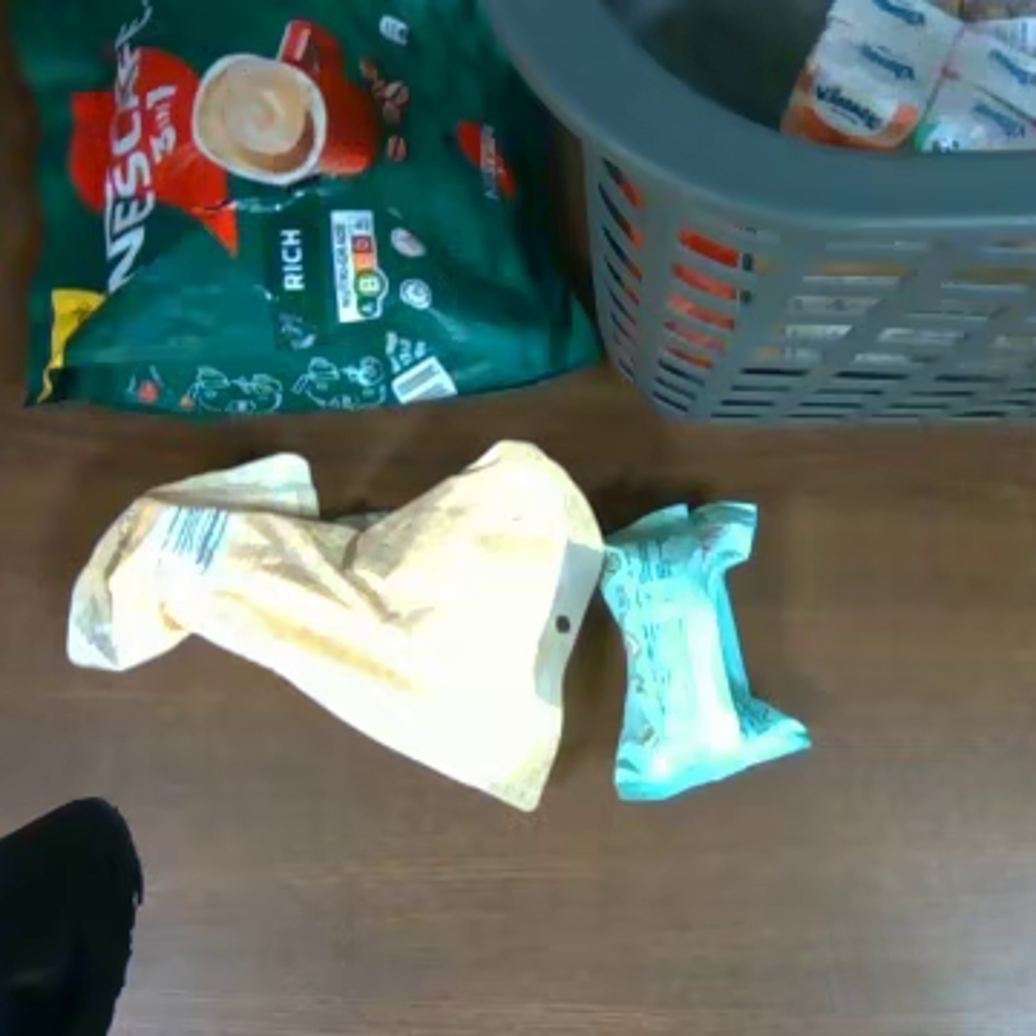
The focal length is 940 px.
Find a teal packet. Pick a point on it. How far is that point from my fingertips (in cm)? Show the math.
Where the fingertips would meet: at (636, 850), depth ≈ 9.5 cm
Teal packet: at (703, 732), depth ≈ 37.6 cm
Forward = object depth - fingertip depth = 37.6 - 9.5 = 28.1 cm
Right of the fingertips ≈ 2.4 cm
Down from the fingertips ≈ 5.2 cm
Total distance = √(forward² + right² + down²) = √(28.1² + 2.4² + 5.2²) = 28.7 cm
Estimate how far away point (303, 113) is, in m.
0.374
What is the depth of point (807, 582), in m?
0.434
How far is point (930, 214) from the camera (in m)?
0.158
